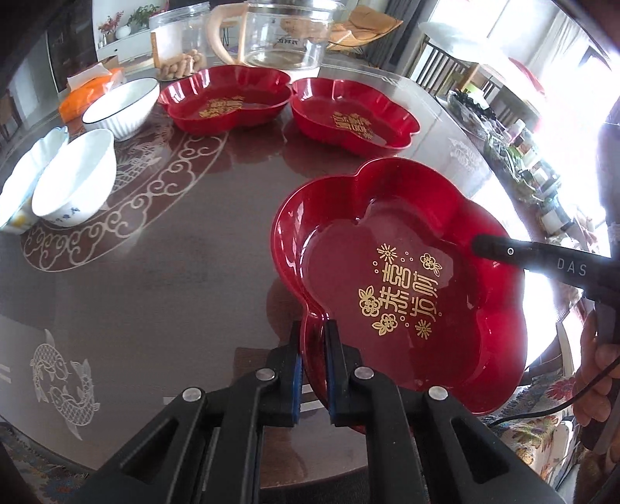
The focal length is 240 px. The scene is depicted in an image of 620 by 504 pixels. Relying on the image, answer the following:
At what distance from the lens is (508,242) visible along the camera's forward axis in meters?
0.120

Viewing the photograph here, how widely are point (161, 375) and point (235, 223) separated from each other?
0.446 ft

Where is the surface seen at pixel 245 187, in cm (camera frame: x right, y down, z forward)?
(-6.4, -7.4, 20.9)

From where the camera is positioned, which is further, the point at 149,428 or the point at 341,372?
the point at 341,372

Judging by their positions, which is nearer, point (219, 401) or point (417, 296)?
point (219, 401)

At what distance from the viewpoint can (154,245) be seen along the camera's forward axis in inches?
6.64

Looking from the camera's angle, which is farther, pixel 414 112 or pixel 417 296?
pixel 414 112

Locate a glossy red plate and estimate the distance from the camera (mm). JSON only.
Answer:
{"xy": [426, 240], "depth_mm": 165}

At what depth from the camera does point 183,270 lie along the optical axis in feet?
0.548

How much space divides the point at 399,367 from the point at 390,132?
1.000 feet

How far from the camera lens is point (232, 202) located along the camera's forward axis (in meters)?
0.200

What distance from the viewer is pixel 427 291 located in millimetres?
150

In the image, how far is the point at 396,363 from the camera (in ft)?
0.430

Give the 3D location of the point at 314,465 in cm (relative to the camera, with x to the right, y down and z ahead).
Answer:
(0.1, 14.4, 12.9)

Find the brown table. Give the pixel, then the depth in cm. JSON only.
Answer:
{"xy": [174, 279], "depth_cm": 16.3}

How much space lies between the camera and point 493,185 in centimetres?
32.7

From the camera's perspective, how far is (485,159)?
1.609ft

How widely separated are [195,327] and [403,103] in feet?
1.668

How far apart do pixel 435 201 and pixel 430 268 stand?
5.3 centimetres
